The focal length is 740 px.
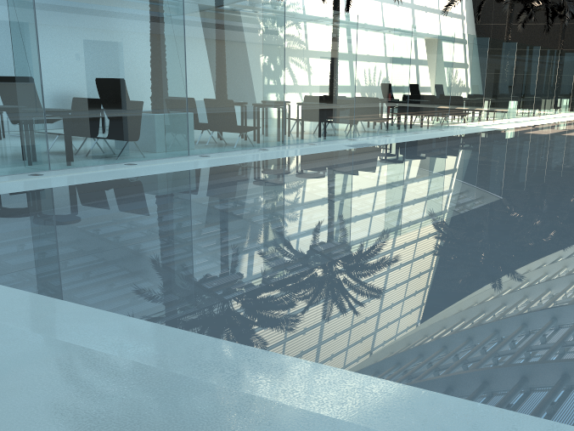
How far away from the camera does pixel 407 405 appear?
125 inches

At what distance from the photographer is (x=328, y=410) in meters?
3.10

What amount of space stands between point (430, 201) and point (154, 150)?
5.12 m

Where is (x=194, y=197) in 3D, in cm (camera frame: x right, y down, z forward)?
(-107, -19, 890)

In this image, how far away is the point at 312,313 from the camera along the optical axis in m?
4.54

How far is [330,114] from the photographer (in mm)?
16613

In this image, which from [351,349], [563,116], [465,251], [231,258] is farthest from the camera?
[563,116]

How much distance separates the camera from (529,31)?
39.6 meters

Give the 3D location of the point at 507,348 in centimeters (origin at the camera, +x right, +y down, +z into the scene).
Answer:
(121, 72, 393)

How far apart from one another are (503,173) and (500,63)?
1455cm

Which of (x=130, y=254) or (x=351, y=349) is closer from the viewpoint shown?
(x=351, y=349)

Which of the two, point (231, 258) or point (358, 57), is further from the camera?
point (358, 57)

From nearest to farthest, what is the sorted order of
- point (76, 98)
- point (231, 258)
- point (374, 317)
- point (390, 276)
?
point (374, 317)
point (390, 276)
point (231, 258)
point (76, 98)

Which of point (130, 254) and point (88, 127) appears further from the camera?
point (88, 127)

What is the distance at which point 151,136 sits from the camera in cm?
1220

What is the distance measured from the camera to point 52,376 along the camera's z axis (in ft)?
11.2

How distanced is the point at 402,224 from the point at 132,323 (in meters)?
3.80

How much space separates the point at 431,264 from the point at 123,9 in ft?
24.5

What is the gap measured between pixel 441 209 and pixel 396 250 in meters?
2.27

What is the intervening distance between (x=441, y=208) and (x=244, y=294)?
13.5 ft

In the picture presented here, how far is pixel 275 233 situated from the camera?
6935mm

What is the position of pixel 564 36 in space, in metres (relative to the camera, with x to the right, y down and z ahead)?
(14.14, -9.00, 38.65)

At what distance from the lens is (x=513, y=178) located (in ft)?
36.9
